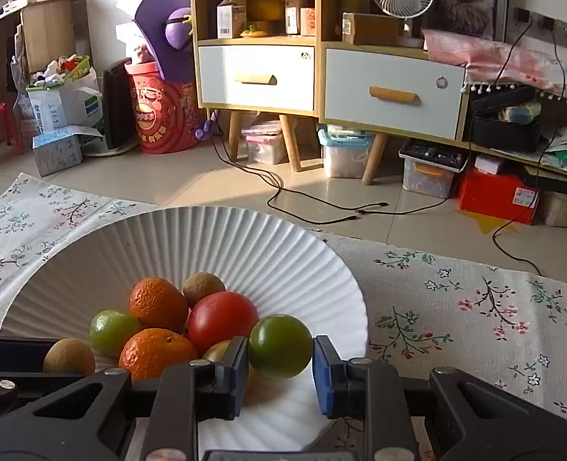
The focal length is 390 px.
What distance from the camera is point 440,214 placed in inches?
38.36

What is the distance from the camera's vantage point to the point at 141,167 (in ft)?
4.048

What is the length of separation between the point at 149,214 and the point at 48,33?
5.459ft

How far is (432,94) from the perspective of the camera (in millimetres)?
870

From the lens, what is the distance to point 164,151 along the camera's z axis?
1314 millimetres

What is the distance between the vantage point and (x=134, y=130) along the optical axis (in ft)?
4.501

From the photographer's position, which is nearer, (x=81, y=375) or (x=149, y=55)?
(x=81, y=375)

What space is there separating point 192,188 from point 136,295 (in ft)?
3.034

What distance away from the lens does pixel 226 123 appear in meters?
1.224

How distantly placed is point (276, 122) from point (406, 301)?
98.5cm

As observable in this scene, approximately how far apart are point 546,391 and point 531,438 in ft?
0.582

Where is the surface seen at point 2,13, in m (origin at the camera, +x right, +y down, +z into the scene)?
(-1.308, -1.056, 1.243)

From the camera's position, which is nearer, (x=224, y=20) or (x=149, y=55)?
(x=224, y=20)

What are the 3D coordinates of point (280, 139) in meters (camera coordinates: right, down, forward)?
(-0.009, -0.280, 1.166)

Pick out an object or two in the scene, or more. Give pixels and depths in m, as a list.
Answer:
- green tomato (280, 346): 0.137 m

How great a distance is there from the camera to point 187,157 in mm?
1277

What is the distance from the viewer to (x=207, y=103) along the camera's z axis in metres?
1.127
